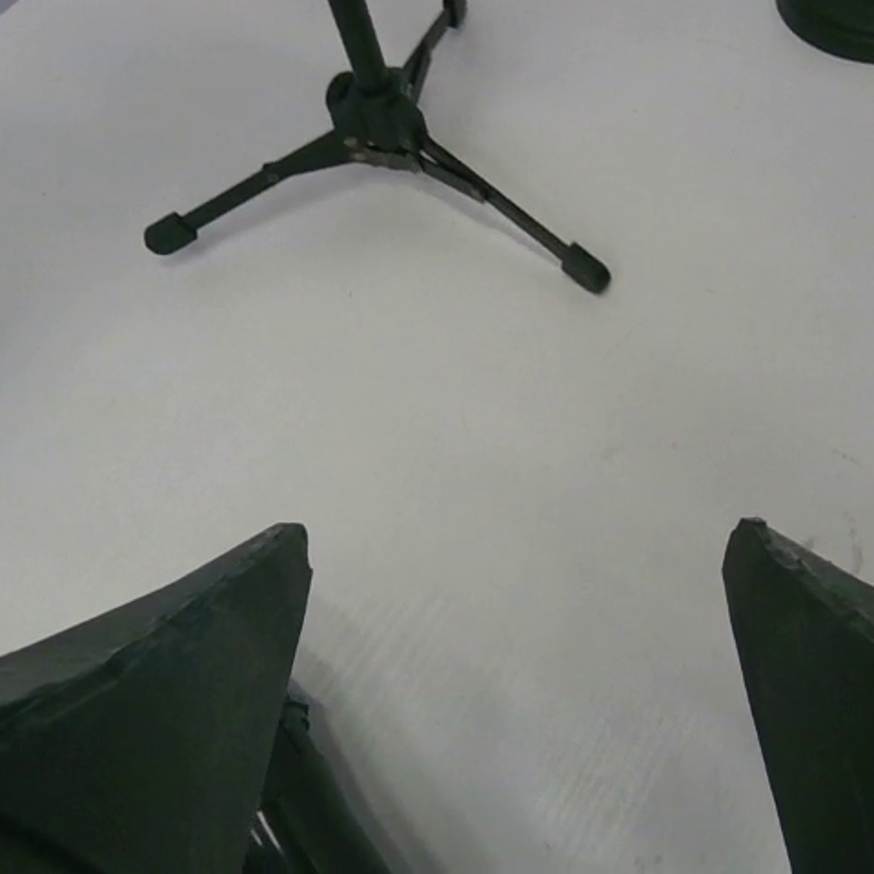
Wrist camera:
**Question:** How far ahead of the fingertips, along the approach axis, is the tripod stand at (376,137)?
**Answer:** approx. 23.8 centimeters

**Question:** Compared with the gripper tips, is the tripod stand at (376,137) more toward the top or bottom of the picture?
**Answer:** top

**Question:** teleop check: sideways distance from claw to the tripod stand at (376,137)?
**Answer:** 6.3 centimeters left

